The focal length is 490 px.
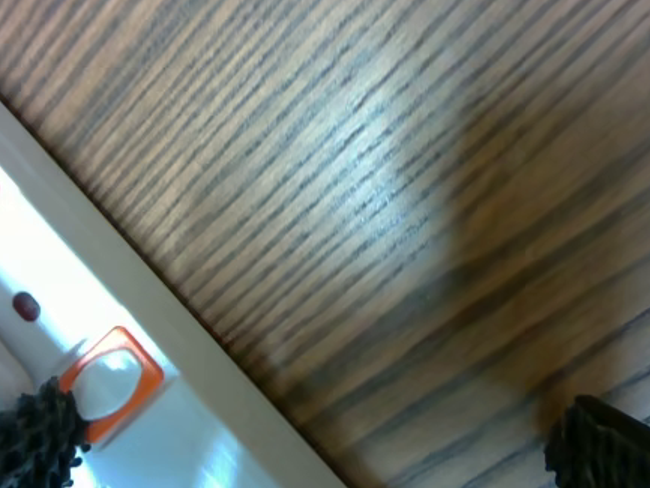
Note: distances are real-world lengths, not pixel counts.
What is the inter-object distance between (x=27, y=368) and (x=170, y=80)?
0.231 feet

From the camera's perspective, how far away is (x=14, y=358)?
3.93 inches

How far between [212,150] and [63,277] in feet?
0.139

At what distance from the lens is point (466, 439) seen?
10.8 cm

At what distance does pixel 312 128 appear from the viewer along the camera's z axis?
10.6 cm

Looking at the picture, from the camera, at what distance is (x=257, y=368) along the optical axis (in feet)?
0.391

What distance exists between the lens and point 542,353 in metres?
0.101

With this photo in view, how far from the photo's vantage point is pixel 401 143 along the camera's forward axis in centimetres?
10.2

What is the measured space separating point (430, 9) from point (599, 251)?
5.9 centimetres

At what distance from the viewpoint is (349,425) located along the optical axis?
0.378ft

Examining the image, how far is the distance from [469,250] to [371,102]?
0.037m

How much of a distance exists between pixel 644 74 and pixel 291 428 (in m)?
0.104

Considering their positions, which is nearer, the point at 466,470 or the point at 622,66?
the point at 622,66

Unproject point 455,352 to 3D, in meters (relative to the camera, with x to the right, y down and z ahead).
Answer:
(0.028, 0.023, 0.106)

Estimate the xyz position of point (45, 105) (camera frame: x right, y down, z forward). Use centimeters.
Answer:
(-7.1, -3.5, 12.3)

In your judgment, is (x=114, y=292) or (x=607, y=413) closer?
(x=607, y=413)

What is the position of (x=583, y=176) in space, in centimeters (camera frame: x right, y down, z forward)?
(5.0, -1.3, 9.4)

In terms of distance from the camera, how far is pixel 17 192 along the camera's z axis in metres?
0.106

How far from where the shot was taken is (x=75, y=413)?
3.79 inches

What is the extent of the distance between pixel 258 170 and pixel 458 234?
0.046 meters
